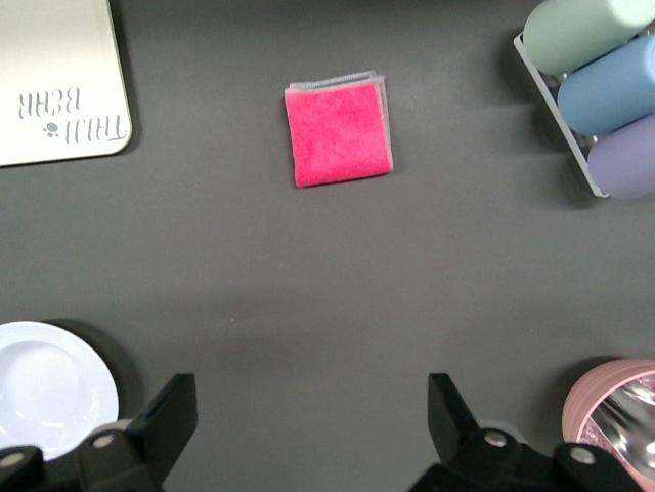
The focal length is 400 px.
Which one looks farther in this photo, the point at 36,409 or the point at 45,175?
the point at 36,409

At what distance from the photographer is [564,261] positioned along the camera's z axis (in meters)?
0.514

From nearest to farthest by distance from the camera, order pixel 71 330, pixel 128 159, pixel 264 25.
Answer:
1. pixel 264 25
2. pixel 128 159
3. pixel 71 330

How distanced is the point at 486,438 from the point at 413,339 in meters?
0.445

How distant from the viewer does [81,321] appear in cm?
54.9

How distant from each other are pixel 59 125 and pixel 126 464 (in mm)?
543

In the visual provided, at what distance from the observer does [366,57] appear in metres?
0.476

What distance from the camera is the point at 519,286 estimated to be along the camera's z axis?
0.522 m

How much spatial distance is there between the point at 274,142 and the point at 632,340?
1.785ft

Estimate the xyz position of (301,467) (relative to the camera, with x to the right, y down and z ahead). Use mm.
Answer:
(-44, 324, 578)

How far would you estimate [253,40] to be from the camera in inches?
18.75

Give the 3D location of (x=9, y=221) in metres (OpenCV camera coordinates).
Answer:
(-0.431, -0.034, 0.525)

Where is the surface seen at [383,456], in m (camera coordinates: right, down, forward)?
(0.075, 0.303, 0.570)

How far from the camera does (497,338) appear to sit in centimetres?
53.5

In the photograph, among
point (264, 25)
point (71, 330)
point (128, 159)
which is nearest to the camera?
point (264, 25)

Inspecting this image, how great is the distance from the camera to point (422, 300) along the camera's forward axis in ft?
1.735

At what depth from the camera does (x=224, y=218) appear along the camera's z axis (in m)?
0.516

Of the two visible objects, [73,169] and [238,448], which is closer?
[73,169]

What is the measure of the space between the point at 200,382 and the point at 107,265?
0.205m

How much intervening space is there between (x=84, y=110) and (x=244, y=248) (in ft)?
0.866

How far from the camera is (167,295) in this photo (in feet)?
1.765

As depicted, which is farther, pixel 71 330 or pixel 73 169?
pixel 71 330

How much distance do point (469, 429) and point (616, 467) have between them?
0.114 feet
